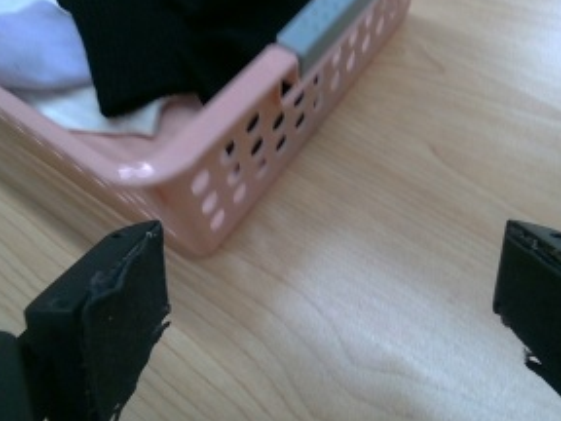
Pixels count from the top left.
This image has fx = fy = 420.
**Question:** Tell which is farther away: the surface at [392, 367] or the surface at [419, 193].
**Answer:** surface at [419, 193]

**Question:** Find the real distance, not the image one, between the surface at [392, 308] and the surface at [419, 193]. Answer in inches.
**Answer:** 2.3

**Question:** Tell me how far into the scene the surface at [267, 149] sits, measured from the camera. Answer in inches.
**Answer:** 7.1

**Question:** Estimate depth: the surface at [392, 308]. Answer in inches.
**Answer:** 6.9

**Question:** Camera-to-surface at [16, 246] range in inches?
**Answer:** 8.2

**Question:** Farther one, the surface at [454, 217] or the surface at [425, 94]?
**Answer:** surface at [425, 94]

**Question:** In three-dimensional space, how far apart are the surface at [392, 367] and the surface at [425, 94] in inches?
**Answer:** 5.6

